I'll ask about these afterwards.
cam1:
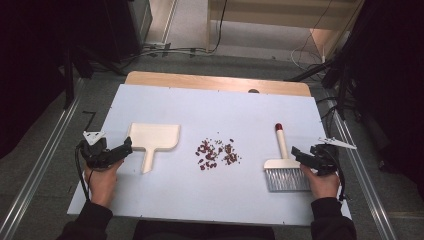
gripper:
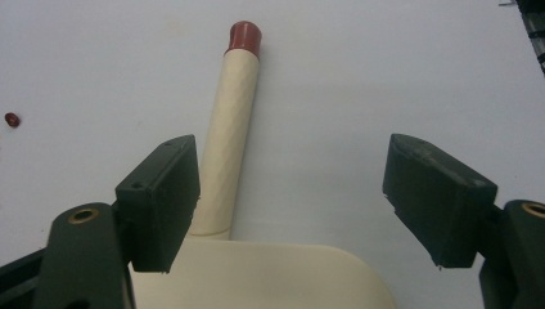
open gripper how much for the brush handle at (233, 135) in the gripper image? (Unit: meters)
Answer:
It's about 0.021 metres across.
